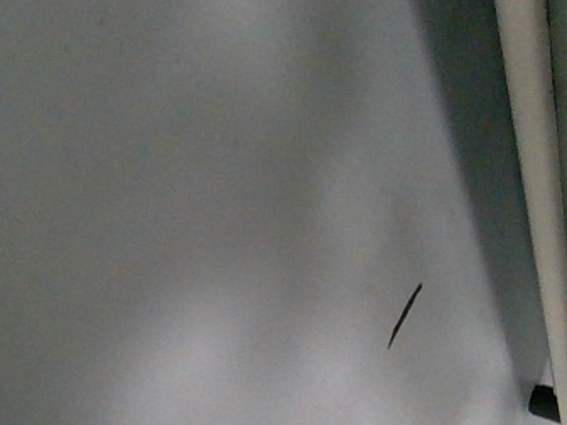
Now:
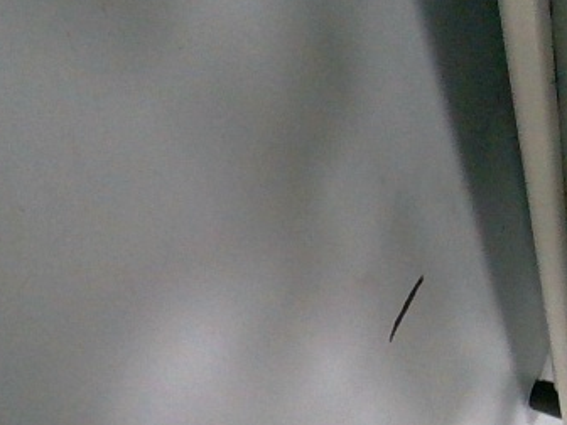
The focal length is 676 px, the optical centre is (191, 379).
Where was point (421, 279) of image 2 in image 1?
[419, 286]
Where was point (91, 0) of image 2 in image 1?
[90, 11]
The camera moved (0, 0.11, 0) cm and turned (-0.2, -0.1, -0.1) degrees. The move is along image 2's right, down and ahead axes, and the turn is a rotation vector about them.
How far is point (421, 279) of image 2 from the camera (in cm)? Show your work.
Same point in image 1: (419, 286)
Lens distortion: small
With the camera's turn undone = (419, 286) rotated by (0.2, 0.1, 0.1) degrees = (421, 284)
Shift in y = 284 − 279 = 5 px, too small to triangulate
Depth ≈ 20.0 cm
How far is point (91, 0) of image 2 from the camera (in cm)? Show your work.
Same point in image 1: (90, 11)
Lens distortion: small
With the camera's turn undone = (90, 11) rotated by (0.2, 0.1, 0.1) degrees = (92, 8)
Shift in y = 8 − 0 = 8 px, too small to triangulate
Depth ≈ 8.9 cm
